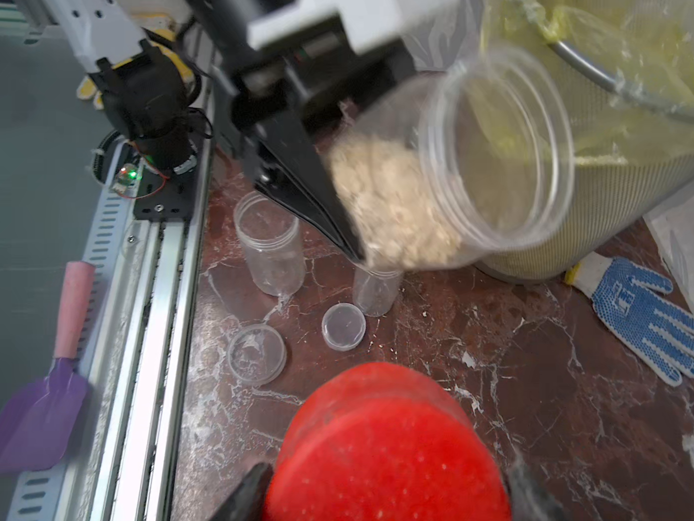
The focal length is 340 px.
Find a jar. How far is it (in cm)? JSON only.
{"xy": [270, 246], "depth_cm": 33.9}
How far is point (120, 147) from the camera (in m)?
0.50
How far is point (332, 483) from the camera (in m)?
0.07
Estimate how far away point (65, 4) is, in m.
0.30
